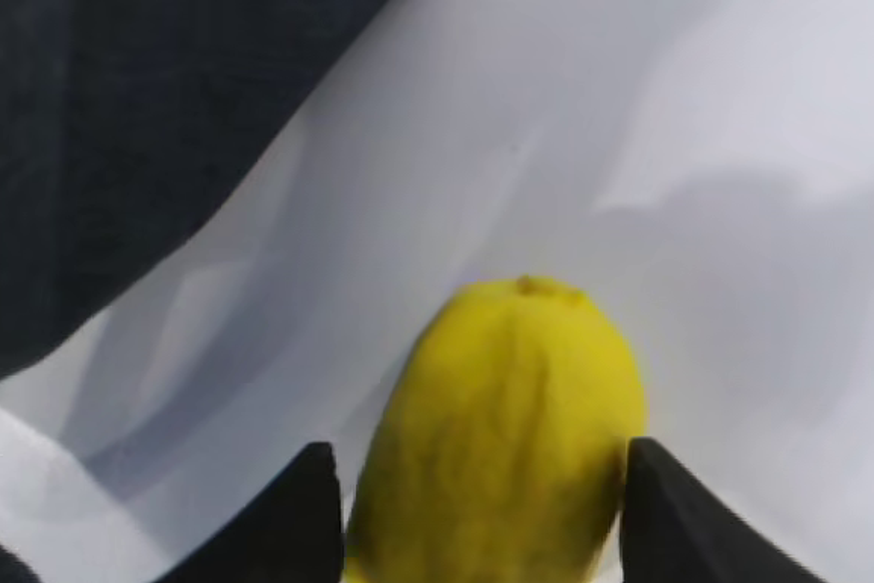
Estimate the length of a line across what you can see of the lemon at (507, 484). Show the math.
Actual size ≈ 4.1 cm
Edges: (374, 435), (612, 524)
Apparent size = √((612 - 374)² + (524 - 435)²) = 254 px
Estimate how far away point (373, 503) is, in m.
0.12
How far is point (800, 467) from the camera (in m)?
0.13
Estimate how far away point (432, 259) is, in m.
0.16
